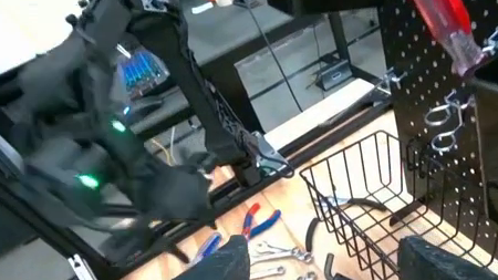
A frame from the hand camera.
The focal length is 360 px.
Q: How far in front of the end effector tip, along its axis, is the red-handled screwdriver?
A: 17.2 centimetres.
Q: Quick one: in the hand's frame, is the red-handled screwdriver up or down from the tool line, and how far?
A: Up: 7.8 centimetres.
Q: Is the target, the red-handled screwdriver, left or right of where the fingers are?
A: Right.
